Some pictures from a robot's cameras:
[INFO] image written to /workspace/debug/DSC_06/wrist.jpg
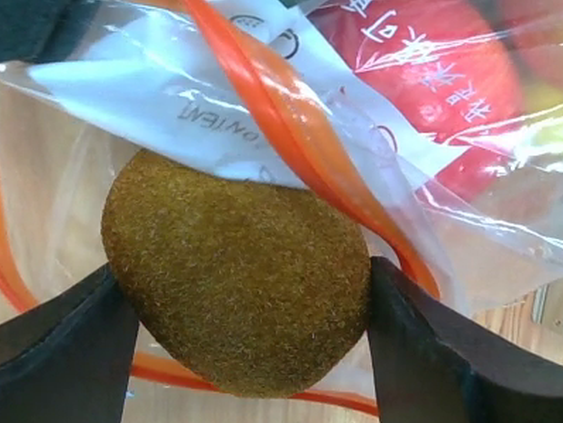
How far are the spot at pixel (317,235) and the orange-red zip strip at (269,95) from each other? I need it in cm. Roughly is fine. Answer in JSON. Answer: {"value_cm": 3}
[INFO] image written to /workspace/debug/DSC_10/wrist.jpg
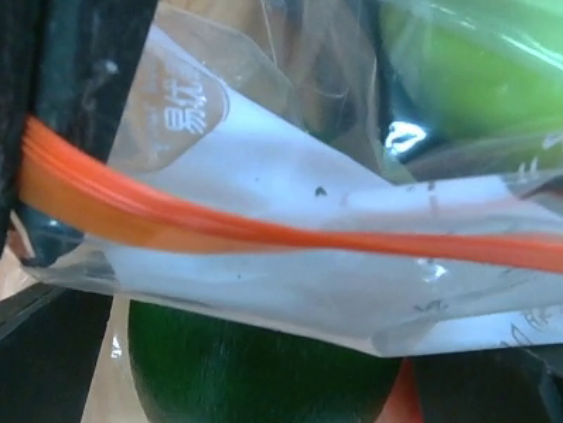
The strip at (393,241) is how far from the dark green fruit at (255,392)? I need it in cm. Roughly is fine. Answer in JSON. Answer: {"value_cm": 5}
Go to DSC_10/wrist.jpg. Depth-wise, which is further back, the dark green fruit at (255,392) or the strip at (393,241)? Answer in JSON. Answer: {"value": "dark green fruit"}
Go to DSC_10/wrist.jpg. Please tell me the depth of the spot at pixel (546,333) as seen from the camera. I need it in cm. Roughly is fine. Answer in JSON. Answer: {"value_cm": 9}
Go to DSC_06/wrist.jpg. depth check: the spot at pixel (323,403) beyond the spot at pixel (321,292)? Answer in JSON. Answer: {"value": true}
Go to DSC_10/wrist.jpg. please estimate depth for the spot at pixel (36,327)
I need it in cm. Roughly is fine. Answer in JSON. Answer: {"value_cm": 10}
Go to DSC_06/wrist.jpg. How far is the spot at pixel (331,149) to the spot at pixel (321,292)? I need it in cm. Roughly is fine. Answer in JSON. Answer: {"value_cm": 3}
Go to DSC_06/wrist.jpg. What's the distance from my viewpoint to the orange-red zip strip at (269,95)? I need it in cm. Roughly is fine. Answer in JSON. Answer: {"value_cm": 10}
